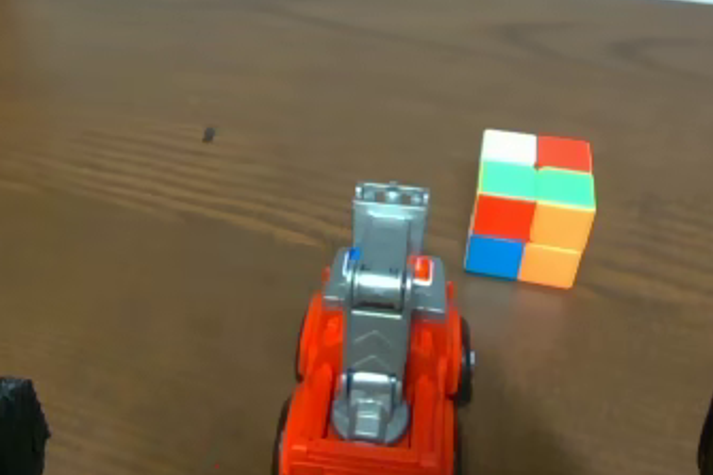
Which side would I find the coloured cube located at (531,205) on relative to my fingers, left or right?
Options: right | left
right
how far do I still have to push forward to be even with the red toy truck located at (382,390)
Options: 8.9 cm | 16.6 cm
8.9 cm
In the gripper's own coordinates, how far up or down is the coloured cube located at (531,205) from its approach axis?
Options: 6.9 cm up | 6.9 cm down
6.9 cm down
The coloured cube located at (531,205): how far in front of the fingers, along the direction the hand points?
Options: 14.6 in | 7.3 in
7.3 in
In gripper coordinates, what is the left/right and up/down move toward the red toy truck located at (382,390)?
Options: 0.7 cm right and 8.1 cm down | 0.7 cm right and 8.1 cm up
0.7 cm right and 8.1 cm down
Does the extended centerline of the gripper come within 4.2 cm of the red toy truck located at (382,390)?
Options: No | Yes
No
